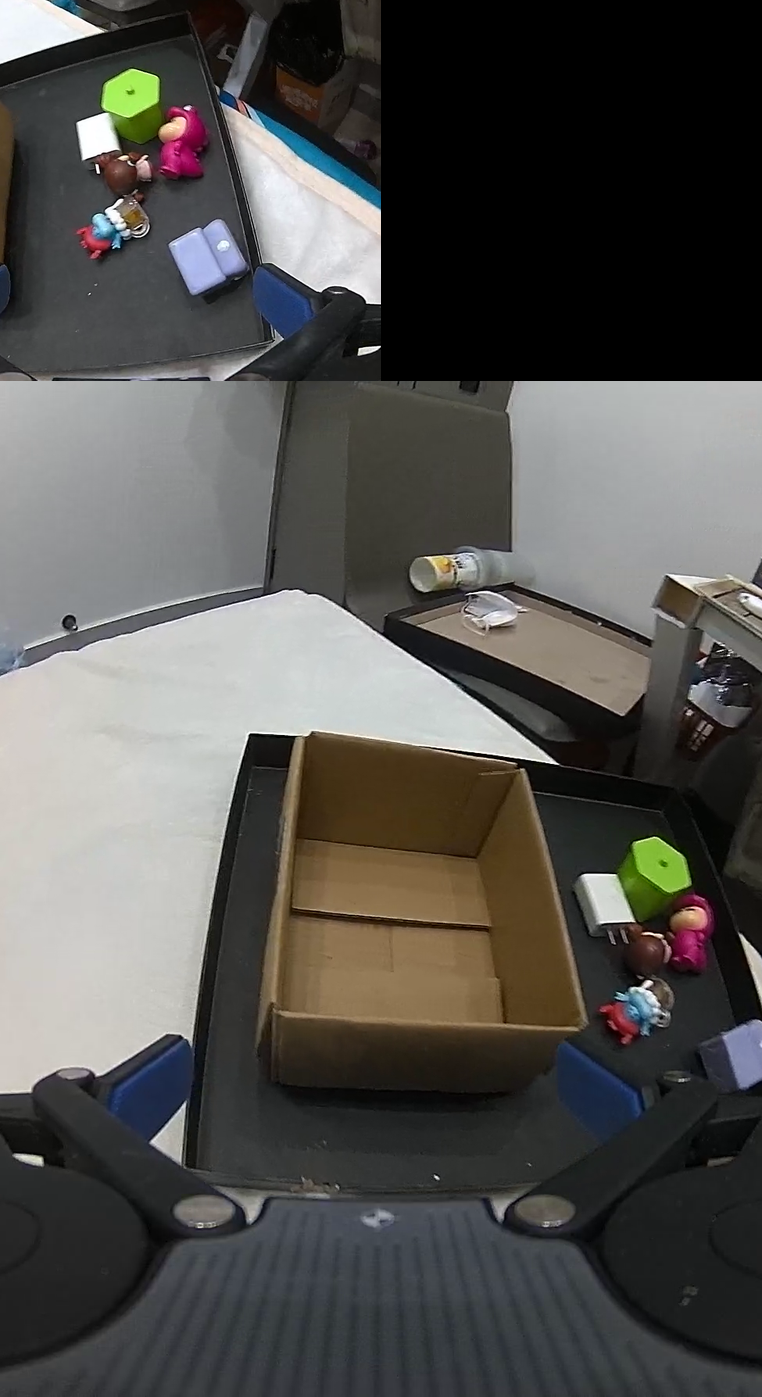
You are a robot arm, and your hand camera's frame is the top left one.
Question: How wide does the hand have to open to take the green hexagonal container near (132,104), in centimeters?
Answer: 5.5 centimeters

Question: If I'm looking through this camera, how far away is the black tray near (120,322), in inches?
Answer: 12.4 inches

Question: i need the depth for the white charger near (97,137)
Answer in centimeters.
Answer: 39.5 centimeters

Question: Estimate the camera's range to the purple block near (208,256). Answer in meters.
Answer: 0.284 meters

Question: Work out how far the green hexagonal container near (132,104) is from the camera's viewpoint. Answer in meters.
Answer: 0.368 meters

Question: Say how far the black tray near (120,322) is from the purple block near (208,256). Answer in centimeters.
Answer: 9.5 centimeters

